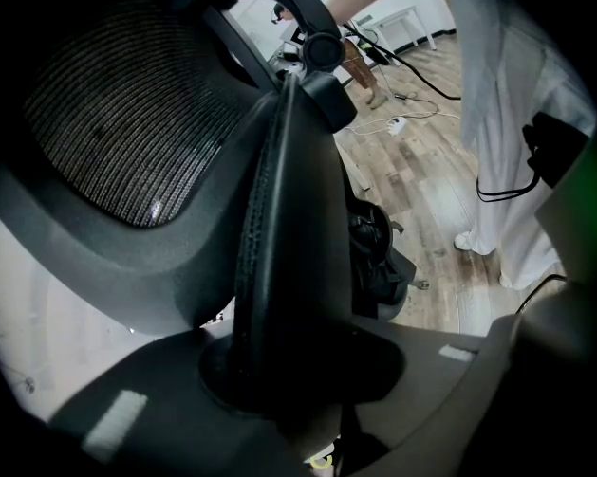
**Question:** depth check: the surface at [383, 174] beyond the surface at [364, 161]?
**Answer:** no

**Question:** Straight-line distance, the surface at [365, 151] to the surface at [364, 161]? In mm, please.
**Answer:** around 137 millimetres

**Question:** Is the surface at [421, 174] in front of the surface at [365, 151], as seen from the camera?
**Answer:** yes

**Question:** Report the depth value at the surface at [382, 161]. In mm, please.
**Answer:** around 1048 millimetres

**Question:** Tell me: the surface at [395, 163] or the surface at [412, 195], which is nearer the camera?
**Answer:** the surface at [412, 195]

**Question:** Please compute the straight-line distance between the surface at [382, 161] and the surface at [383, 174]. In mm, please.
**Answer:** around 148 millimetres

